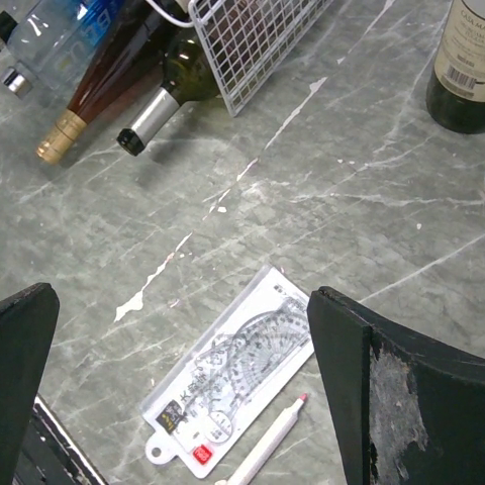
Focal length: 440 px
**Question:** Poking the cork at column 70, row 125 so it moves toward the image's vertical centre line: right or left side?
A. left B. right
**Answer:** A.

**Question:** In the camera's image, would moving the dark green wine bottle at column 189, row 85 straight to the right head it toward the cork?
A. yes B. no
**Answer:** B.

